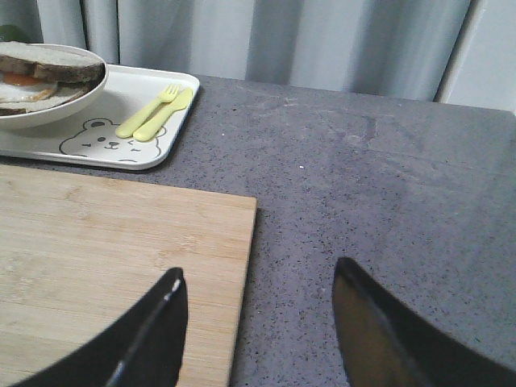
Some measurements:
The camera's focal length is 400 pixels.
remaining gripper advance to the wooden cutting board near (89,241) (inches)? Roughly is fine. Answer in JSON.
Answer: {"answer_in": 8}
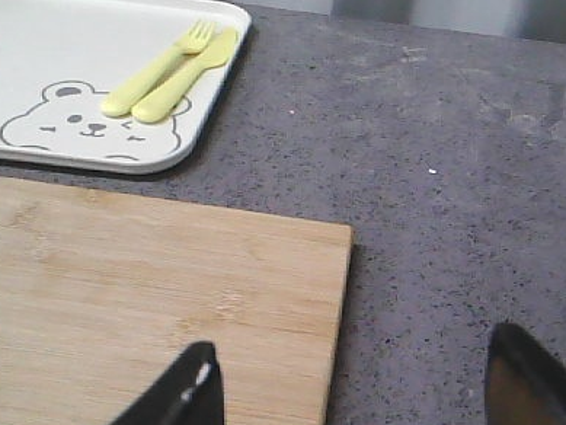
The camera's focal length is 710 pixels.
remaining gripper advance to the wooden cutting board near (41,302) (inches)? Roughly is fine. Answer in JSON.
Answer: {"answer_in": 8}
